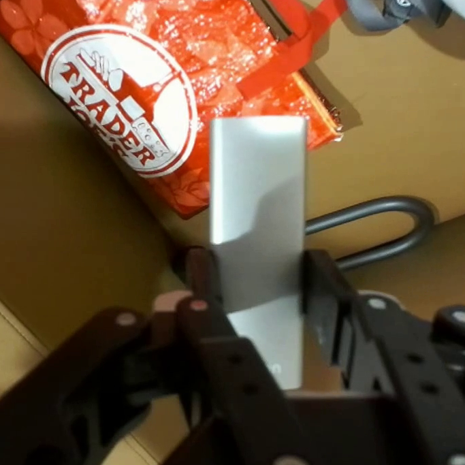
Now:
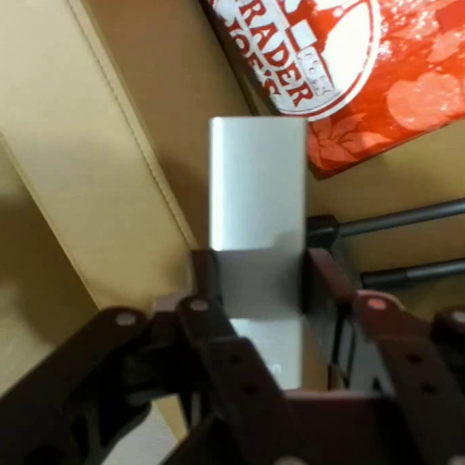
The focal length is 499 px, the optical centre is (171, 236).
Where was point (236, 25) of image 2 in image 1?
[73, 102]
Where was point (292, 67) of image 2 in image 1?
[130, 135]
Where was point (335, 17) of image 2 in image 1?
[156, 92]
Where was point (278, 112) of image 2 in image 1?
[133, 169]
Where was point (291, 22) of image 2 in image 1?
[119, 99]
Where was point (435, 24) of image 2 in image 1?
[238, 93]
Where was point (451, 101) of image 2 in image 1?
hidden
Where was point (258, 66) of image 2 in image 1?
[102, 134]
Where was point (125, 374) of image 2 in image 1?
on the gripper
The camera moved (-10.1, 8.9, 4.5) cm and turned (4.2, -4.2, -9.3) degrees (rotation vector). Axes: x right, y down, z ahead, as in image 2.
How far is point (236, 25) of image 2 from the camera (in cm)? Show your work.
In image 1: (73, 102)
Lens distortion: small
Without the rotation = (73, 102) rotated by (-4.2, 4.2, 9.3) degrees = (131, 131)
Parallax in y = 131 − 25 = 106 px
Pixels from centre = 131 − 236 = -105 px
Depth = (focal length × move down − pixels from centre × move ahead) / parallax = (499 × 8.9 − (-105) × 4.5) / 106 = (4441.1 − (-472.5)) / 106 = 4913.6 / 106 = 46.4 cm
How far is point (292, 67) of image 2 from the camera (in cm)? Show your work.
In image 1: (130, 135)
Lens distortion: small
Without the rotation = (130, 135) rotated by (-4.2, 4.2, 9.3) degrees = (180, 170)
Parallax in x = 180 − 292 = -112 px
Pixels from centre = 180 − 171 = 9 px
Depth = (focal length × move right − pixels from centre × move ahead) / parallax = (499 × (-10.1) − 9 × 4.5) / (-112) = (-5039.9 − 40.5) / (-112) = -5080.4 / (-112) = 45.4 cm
